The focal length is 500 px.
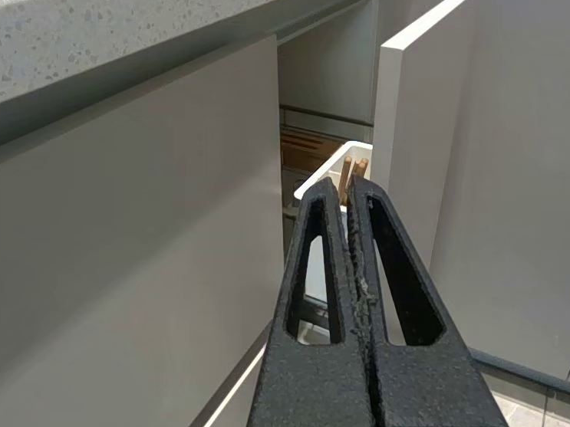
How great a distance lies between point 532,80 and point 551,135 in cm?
8.8

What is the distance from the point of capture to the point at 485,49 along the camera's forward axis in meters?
0.694

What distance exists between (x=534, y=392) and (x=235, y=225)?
80.9cm

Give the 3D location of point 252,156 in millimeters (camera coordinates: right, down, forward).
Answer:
(-32, -52, 463)

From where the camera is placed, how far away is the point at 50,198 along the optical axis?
277 mm

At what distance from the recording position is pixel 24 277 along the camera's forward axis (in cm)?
27.8

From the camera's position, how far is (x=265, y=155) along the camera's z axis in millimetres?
489

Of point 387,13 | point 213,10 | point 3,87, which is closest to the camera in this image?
point 3,87

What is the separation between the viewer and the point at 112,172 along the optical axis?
0.311 m

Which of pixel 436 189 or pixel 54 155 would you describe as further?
pixel 436 189

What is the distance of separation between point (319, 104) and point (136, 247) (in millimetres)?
495

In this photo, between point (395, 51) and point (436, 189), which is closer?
point (395, 51)

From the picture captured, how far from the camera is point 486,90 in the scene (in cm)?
72.4

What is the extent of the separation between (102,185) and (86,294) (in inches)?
2.87

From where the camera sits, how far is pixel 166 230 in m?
0.376

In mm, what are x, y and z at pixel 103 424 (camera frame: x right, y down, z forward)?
(-138, 160, 378)

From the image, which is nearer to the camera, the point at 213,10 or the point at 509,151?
the point at 213,10

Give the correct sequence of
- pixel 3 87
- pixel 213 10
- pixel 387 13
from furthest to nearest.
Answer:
1. pixel 387 13
2. pixel 213 10
3. pixel 3 87

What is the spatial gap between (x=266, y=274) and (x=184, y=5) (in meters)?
0.332

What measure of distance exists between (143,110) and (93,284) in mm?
117

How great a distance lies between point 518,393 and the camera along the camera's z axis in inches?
38.19

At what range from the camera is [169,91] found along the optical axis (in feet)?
1.103

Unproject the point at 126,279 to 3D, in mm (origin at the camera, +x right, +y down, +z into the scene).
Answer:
(-112, 47, 352)
